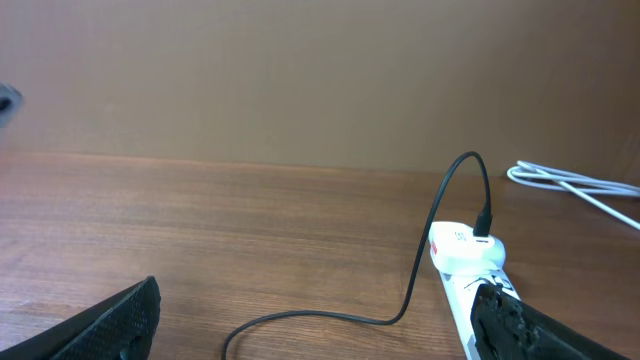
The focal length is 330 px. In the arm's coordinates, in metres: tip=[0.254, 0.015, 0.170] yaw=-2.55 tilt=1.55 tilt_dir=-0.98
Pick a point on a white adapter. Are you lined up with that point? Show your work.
White adapter: at (467, 255)
Where the gripper would land if it went straight down: below the image
Gap right in the image ~ 0.155 m
Gap up in the image ~ 0.191 m
Image right, in the arm's axes = (cos(yaw), sin(yaw)) = (cos(-2.55), sin(-2.55)) = (-0.830, -0.558)
Image up, in the arm's axes = (-sin(yaw), cos(yaw)) = (0.558, -0.830)
Move = gap right * image right + gap up * image up = 0.155 * (-0.830, -0.558) + 0.191 * (0.558, -0.830) = (-0.022, -0.245) m
Goal = tip + move = (0.254, 0.015) + (-0.022, -0.245) = (0.232, -0.230) m
Length of the move = sqrt((-0.022)**2 + (-0.245)**2) = 0.246 m
Lined up (within 0.02 m)? 0.246 >= 0.02, so no
